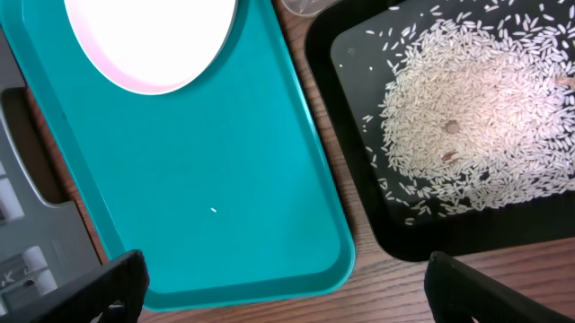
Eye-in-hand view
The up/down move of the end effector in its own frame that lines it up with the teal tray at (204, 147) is 0.04 m down.
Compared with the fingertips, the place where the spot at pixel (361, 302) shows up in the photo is lower.
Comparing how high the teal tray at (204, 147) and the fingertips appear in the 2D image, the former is higher.
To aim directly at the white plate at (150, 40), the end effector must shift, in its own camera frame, up.
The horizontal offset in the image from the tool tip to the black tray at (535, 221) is 0.17 m right.
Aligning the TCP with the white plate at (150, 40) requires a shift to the left.
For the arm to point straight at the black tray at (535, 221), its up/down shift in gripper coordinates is 0.05 m down.
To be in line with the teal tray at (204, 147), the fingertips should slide 0.08 m left.
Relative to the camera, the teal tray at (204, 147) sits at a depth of 0.29 m.
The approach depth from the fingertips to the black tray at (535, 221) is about 0.09 m.
